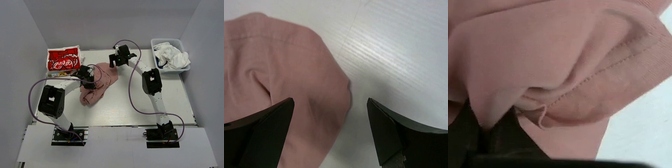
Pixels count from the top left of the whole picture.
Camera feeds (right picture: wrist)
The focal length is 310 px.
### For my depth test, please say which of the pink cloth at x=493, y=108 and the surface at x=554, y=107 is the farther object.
The surface at x=554, y=107 is deeper.

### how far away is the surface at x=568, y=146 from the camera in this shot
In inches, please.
Approximately 6.8 inches.

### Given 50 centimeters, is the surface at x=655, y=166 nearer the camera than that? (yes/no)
yes

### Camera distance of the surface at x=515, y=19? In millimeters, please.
Roughly 135 millimeters.

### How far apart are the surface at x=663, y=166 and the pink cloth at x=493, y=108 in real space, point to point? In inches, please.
It's about 8.0 inches.

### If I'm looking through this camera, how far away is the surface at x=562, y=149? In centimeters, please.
The camera is 16.9 centimeters from the surface at x=562, y=149.

